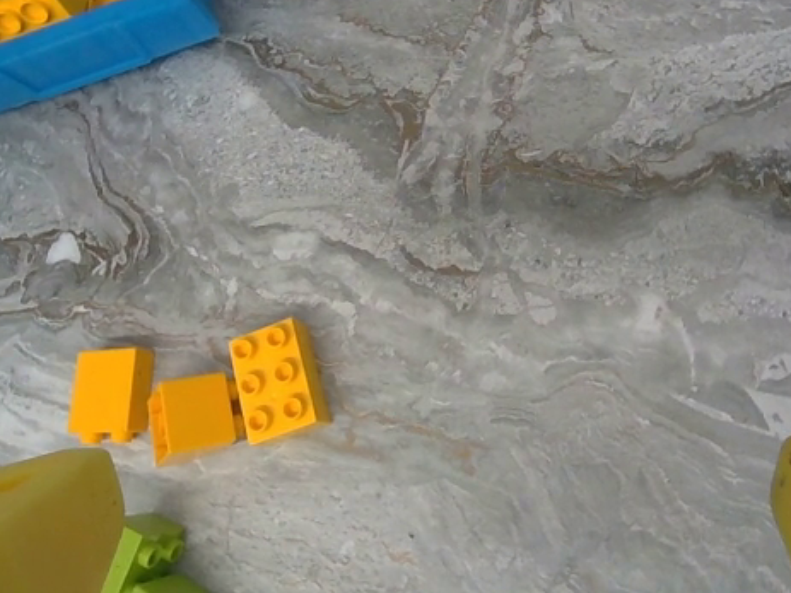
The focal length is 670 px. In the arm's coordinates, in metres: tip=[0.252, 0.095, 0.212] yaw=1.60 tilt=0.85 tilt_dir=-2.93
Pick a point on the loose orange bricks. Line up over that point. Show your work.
Loose orange bricks: at (275, 380)
Where the gripper would land: (547, 485)
Error right in the picture ≈ -0.111 m
Error up in the picture ≈ 0.044 m
Picture right, in the arm's axes = (cos(yaw), sin(yaw)) = (cos(1.60), sin(1.60)) = (-0.029, 1.000)
Picture up, in the arm's axes = (-sin(yaw), cos(yaw)) = (-1.000, -0.029)
Move = error right * picture right + error up * picture up = -0.111 * (-0.029, 1.000) + 0.044 * (-1.000, -0.029) = (-0.041, -0.112) m
New position = tip + move = (0.252, 0.095) + (-0.041, -0.112) = (0.211, -0.017) m
Distance to move = sqrt((-0.041)^2 + (-0.112)^2) = 0.119 m
Lined up before the move (within 0.02 m)? 0.119 >= 0.02, so no
